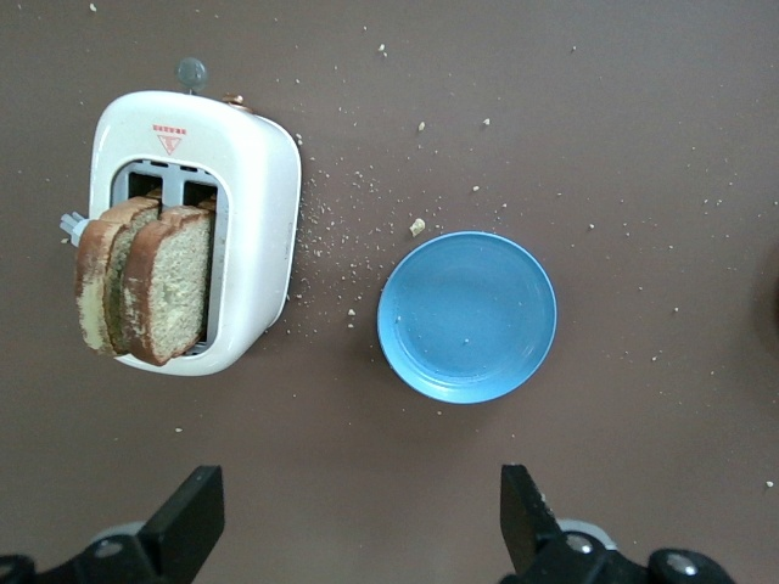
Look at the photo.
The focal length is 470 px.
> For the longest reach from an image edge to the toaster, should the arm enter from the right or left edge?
right
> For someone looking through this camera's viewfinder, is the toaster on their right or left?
left
